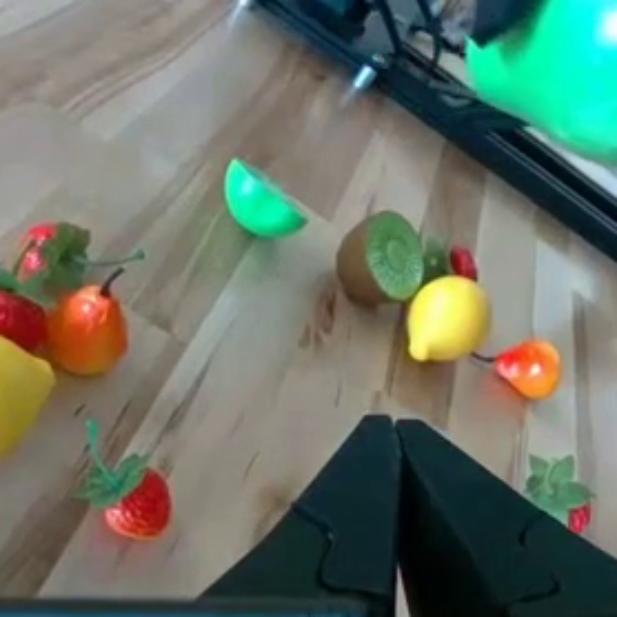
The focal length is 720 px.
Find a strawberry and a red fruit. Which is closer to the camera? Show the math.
Strawberry: pixel (127, 491), depth ≈ 23.5 cm
Red fruit: pixel (462, 260), depth ≈ 41.4 cm
Depths: 23.5 < 41.4
Closer: strawberry
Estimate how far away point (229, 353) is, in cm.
31.8
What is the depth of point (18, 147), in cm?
32.5
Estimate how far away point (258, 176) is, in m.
0.391
